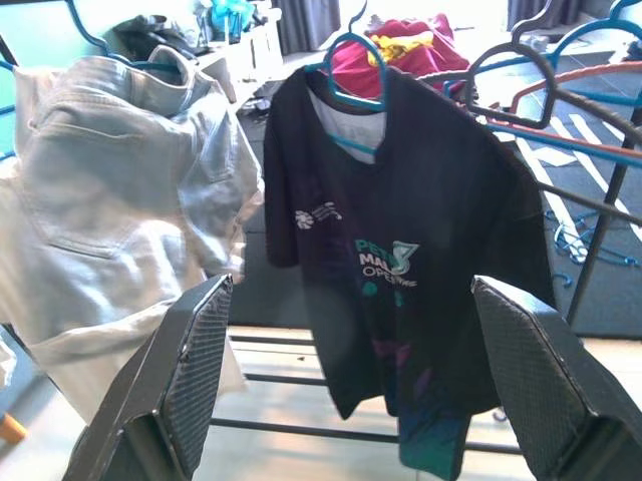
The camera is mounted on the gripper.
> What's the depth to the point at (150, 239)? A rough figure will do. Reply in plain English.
From the look of it, the point at (150, 239) is 41 cm from the camera.
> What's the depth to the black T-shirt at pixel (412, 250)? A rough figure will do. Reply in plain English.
From the look of it, the black T-shirt at pixel (412, 250) is 47 cm from the camera.
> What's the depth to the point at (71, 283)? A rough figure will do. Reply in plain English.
From the look of it, the point at (71, 283) is 35 cm from the camera.
